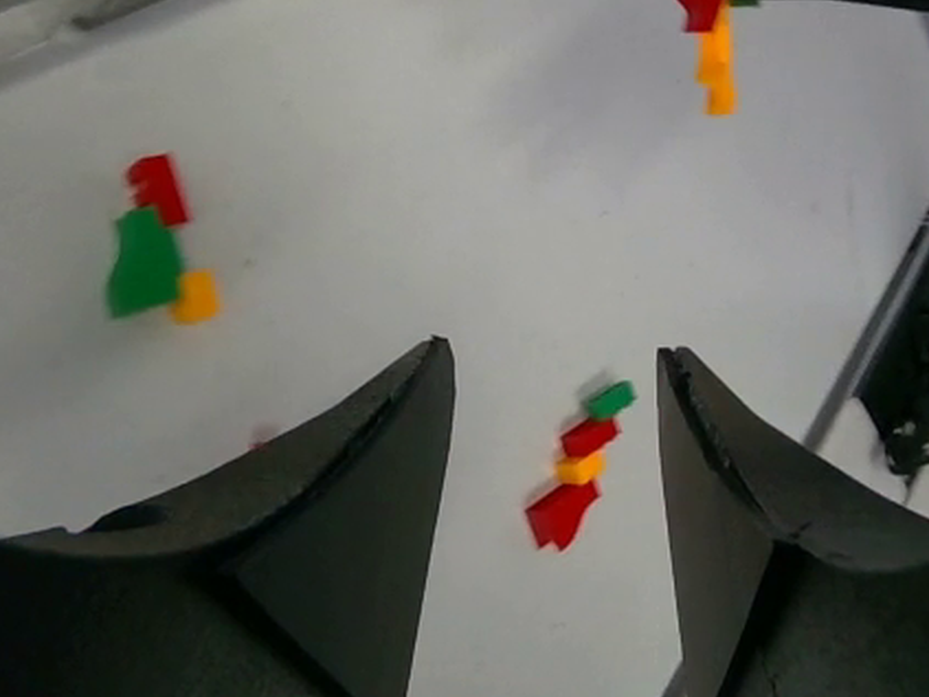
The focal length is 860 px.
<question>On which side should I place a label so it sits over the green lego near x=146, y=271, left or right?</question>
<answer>left</answer>
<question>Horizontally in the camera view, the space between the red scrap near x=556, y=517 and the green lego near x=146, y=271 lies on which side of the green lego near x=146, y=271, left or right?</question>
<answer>right</answer>
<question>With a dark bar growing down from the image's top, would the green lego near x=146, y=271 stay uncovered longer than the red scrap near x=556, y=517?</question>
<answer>no</answer>
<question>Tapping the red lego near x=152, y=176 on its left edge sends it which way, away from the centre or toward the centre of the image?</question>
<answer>toward the centre</answer>
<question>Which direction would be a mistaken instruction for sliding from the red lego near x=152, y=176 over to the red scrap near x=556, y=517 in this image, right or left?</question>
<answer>left</answer>
